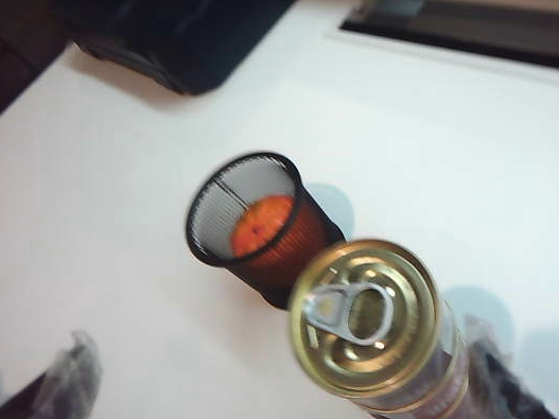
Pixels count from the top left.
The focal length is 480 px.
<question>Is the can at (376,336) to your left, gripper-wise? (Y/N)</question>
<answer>N</answer>
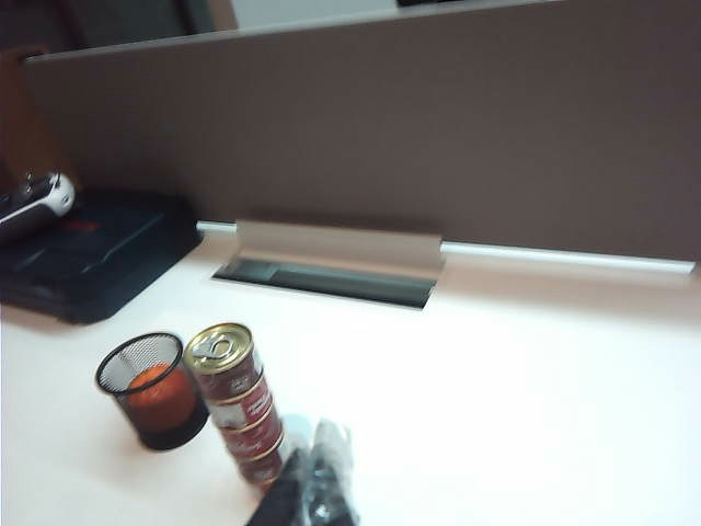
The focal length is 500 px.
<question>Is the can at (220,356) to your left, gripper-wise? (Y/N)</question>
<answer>Y</answer>
